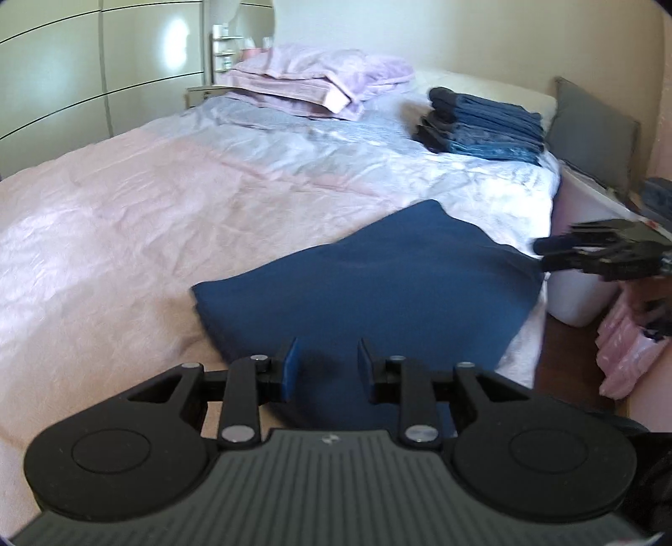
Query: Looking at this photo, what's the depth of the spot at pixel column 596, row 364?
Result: 34.6 in.
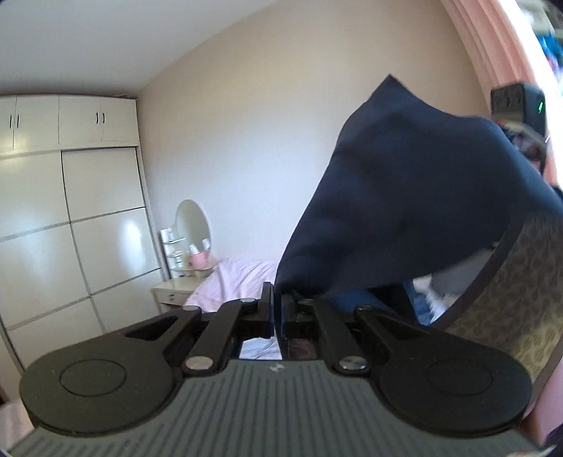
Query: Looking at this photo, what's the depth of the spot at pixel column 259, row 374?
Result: 2.4 in.
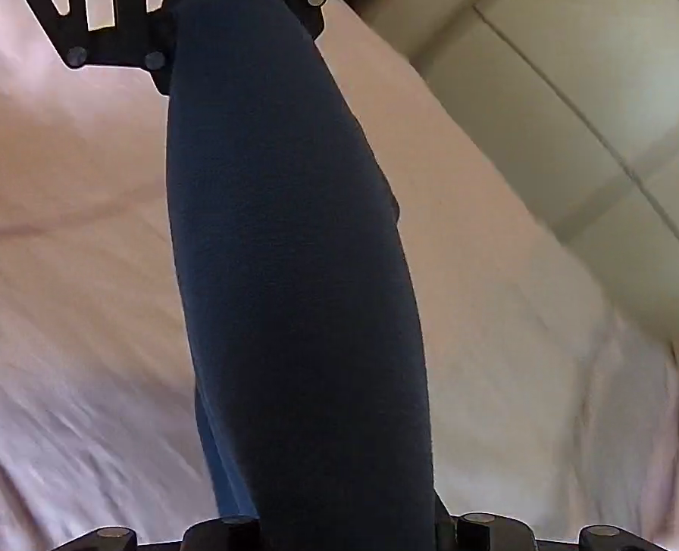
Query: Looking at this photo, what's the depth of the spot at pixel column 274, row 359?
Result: 3.9 in.
